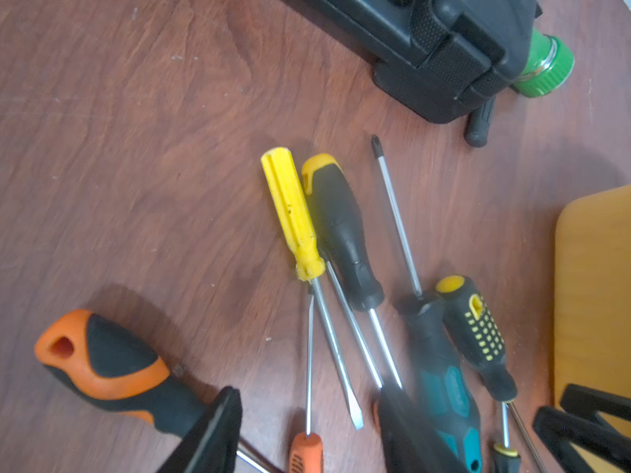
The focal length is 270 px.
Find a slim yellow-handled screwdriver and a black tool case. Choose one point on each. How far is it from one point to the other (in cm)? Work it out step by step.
Slim yellow-handled screwdriver: pixel (277, 161), depth ≈ 14.0 cm
Black tool case: pixel (449, 45), depth ≈ 14.3 cm
Gap in the image plane ≈ 11.0 cm
Depth gap = 14.3 - 14.0 = 0.3 cm
Total distance = √(gap in the image plane² + depth gap²) = √(11.0² + 0.3²) = 11.0 cm
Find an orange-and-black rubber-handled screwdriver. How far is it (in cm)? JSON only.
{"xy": [105, 364], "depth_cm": 10.1}
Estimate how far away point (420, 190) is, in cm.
19.9
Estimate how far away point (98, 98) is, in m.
0.129
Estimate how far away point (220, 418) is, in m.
0.075
